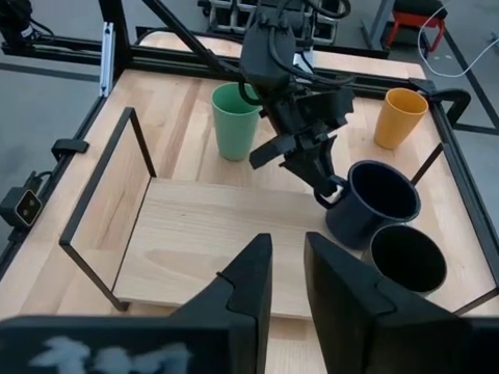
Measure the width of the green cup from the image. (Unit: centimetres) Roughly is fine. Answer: 7 cm or so.
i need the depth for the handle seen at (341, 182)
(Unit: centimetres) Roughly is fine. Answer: Its depth is about 45 cm.
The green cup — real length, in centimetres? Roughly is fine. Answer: Probably 14 cm.
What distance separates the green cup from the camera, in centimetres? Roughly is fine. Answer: 57 cm, roughly.
